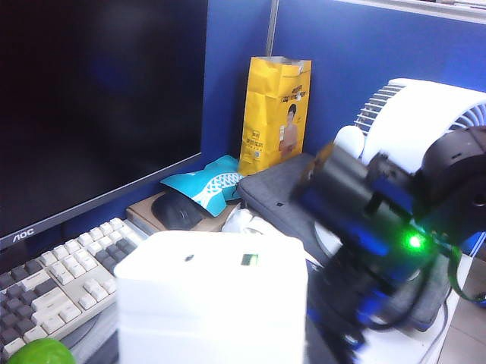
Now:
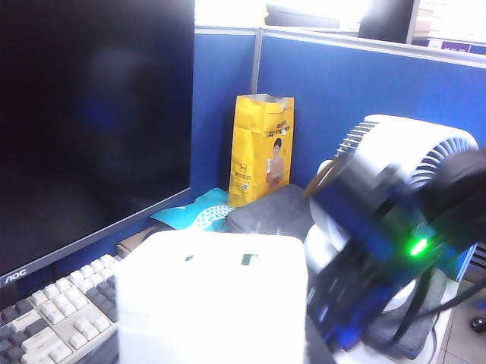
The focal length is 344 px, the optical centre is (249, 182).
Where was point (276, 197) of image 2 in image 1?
[288, 166]
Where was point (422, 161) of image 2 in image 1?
[450, 127]
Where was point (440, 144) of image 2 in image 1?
[471, 110]
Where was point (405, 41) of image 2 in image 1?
[435, 0]
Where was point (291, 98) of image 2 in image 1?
[309, 61]
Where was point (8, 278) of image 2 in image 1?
[16, 237]
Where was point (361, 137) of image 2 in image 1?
[384, 102]
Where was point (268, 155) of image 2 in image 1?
[282, 122]
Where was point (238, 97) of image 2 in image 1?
[252, 58]
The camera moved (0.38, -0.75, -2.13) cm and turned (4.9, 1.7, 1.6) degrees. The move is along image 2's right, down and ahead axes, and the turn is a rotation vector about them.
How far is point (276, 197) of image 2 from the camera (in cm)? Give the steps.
Same point in image 1: (288, 166)
Lens distortion: small
With the camera's turn undone = (288, 166) rotated by (-4.9, -1.7, -1.6) degrees = (278, 195)
Parallax in x = 278 - 276 = 2 px, too small to triangulate
Estimated depth ≈ 82.9 cm
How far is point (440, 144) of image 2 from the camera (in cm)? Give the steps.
Same point in image 1: (471, 110)
Lens distortion: small
With the camera's turn undone = (471, 110) rotated by (-4.9, -1.7, -1.6) degrees = (452, 135)
Parallax in x = 452 - 440 = 12 px
Pixels from centre = 452 - 249 = 203 px
Depth = (focal length × move right - pixels from centre × move ahead) / parallax = (344 × 0.38 - 203 × (-2.13)) / 12 = (130.72 - (-432.39)) / 12 = 563.11 / 12 = 46.9 cm
